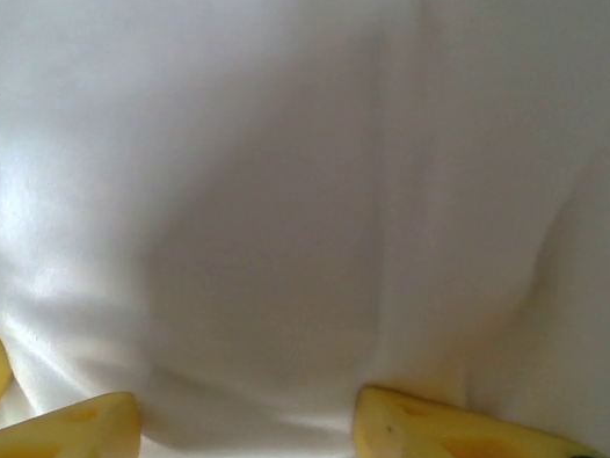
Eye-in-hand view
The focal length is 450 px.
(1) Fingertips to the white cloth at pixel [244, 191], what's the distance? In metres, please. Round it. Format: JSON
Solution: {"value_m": 0.05}
